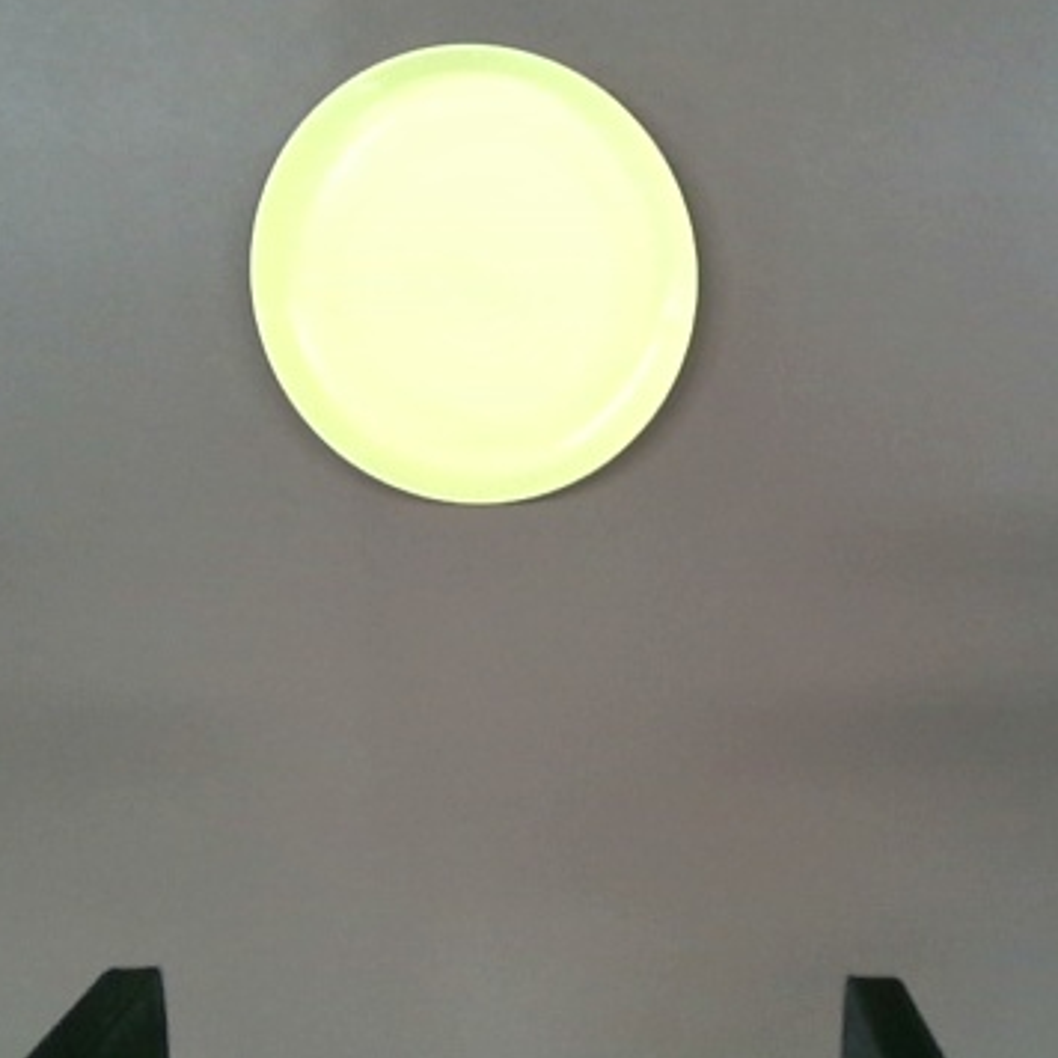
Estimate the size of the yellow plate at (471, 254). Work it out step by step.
True span ≈ 18.6 cm
Edge pixels: (472, 46), (472, 500)
Span in the image = 500 − 46 = 454 px
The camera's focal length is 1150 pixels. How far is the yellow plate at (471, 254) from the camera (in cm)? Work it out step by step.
Distance = focal length × true span / span in the image = 1150 × 18.6 / 454 = 47.1 cm
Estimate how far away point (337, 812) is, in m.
0.550
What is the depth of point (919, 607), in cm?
52.3
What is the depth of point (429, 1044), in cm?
57.6
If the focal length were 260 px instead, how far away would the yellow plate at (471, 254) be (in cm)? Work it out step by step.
Distance = focal length × true span / span in the image = 260 × 18.6 / 454 = 10.7 cm
